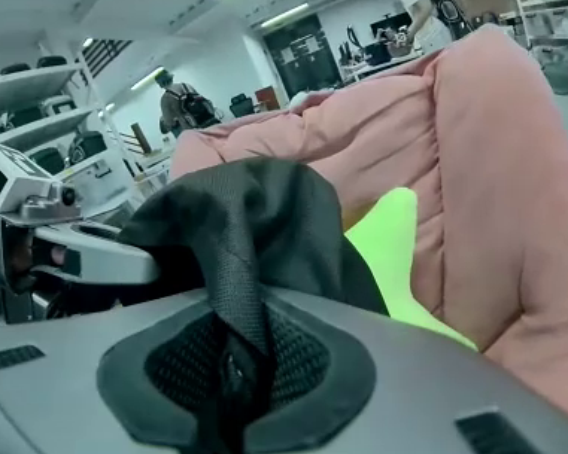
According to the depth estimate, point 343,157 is 32 cm from the camera.
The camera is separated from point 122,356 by 5 cm.
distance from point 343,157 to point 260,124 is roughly 18 cm
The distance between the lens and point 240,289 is 10 cm.
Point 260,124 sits 40 cm from the camera.
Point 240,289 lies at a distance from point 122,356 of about 6 cm.
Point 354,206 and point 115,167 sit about 224 cm from each other.
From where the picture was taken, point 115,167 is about 171 cm away.
